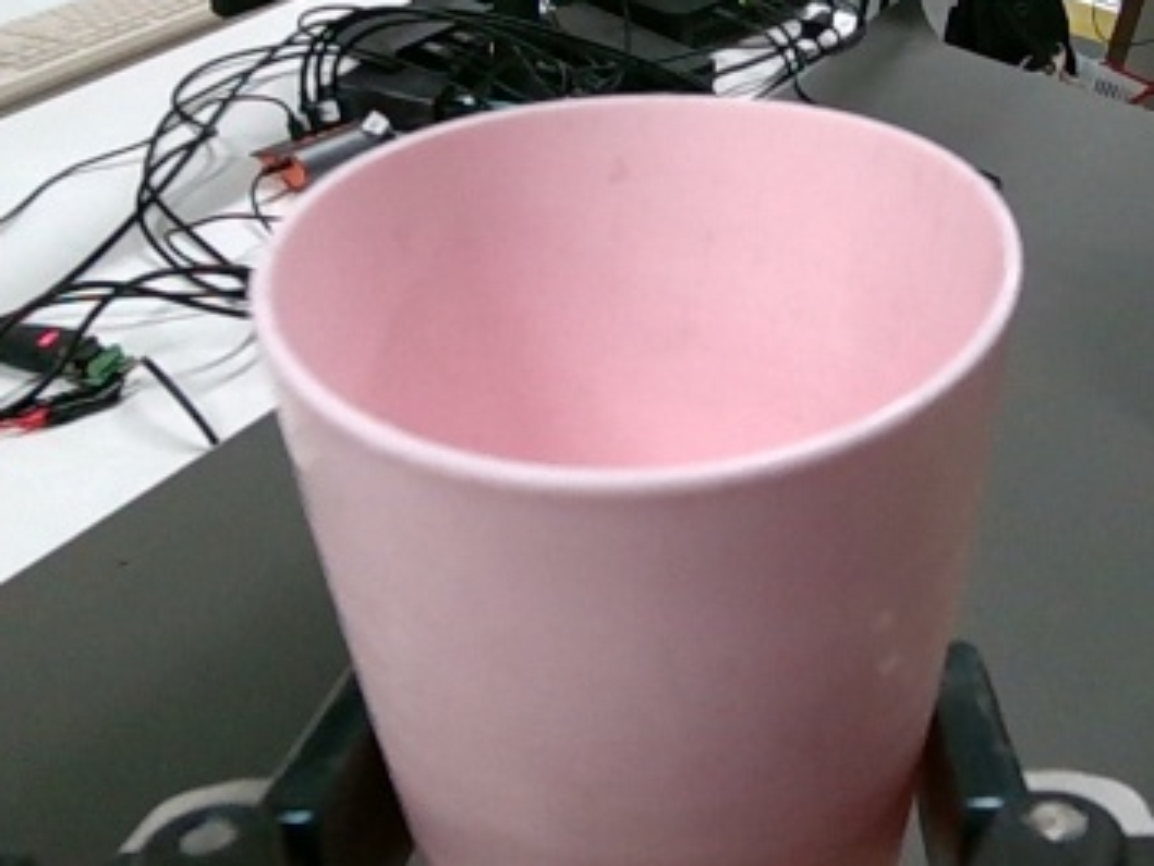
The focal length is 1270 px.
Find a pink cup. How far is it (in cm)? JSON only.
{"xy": [635, 374], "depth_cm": 15.4}
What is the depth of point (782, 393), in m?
0.15
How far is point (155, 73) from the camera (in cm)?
109.9
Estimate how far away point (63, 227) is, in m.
0.88
